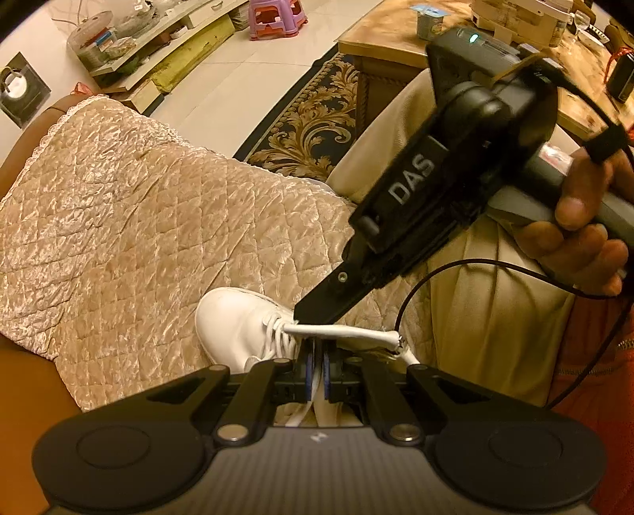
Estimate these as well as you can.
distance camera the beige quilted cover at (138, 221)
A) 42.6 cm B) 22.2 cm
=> A
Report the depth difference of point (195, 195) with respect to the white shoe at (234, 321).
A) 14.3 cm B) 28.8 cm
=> A
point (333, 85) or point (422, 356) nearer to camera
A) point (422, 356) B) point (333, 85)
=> A
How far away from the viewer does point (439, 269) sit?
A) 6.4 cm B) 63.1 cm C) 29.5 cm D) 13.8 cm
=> C
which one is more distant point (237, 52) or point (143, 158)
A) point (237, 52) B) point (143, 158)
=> A
